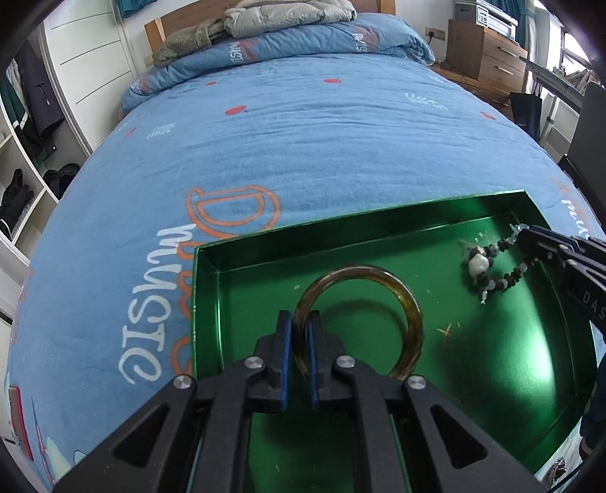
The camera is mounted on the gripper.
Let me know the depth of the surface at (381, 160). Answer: 23.2 centimetres.
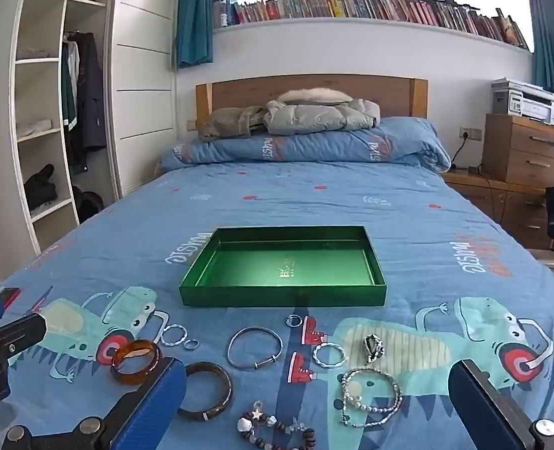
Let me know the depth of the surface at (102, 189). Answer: 171.4 centimetres.
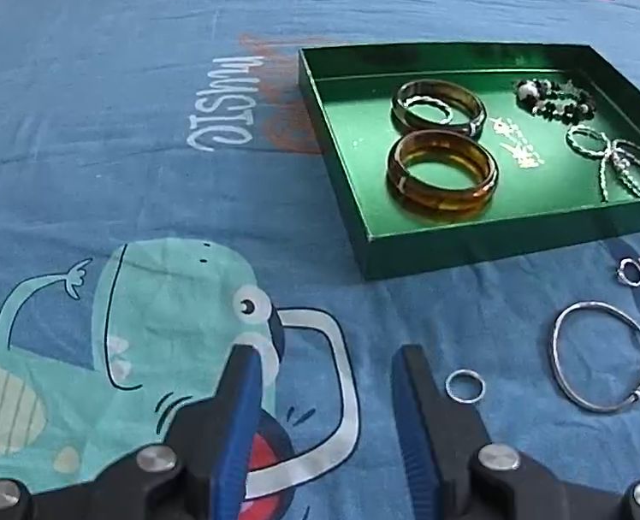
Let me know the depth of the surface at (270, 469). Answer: 23.2 centimetres.
